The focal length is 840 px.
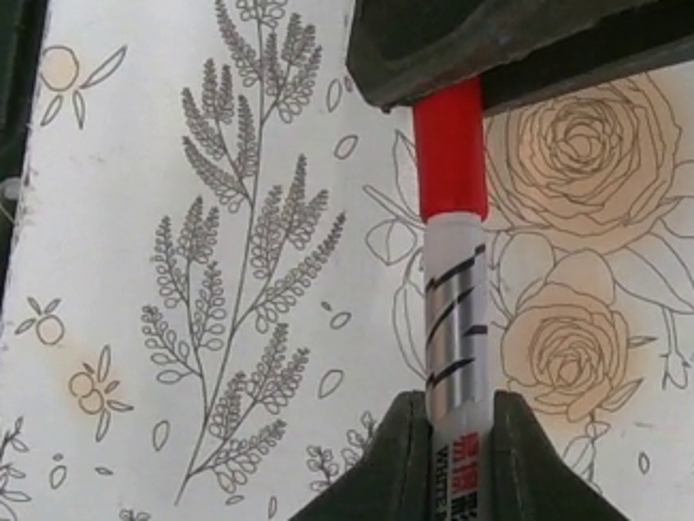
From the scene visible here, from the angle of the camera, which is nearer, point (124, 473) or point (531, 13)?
point (531, 13)

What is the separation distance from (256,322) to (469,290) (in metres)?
0.06

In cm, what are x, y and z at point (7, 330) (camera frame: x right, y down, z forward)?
(-6.8, 1.5, 18.0)

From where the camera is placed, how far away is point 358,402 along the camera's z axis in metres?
0.17

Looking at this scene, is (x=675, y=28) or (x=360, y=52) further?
(x=360, y=52)

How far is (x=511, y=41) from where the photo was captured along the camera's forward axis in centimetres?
10.2

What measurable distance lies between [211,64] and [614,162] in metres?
0.08

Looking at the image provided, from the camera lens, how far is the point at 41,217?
17.8cm

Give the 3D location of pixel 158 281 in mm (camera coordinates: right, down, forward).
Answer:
(-37, 4, 175)

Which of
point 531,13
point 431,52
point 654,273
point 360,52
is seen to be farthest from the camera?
point 654,273

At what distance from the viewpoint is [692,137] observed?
0.16 m

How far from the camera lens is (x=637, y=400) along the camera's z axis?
0.535 feet

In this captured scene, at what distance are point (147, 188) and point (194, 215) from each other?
0.01 metres

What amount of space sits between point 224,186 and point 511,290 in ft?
0.20

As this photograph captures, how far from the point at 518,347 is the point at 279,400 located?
0.05 metres

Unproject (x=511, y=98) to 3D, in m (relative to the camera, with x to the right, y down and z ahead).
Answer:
(0.027, -0.027, 0.137)

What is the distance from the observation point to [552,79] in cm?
12.7

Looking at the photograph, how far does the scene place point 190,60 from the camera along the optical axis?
0.562 ft

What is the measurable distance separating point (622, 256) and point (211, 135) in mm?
85

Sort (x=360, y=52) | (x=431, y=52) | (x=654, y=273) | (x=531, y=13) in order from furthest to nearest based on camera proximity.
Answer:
1. (x=654, y=273)
2. (x=360, y=52)
3. (x=431, y=52)
4. (x=531, y=13)

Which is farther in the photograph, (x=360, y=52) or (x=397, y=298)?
(x=397, y=298)

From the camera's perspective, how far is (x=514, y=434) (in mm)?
113

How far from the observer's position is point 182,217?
0.17 meters
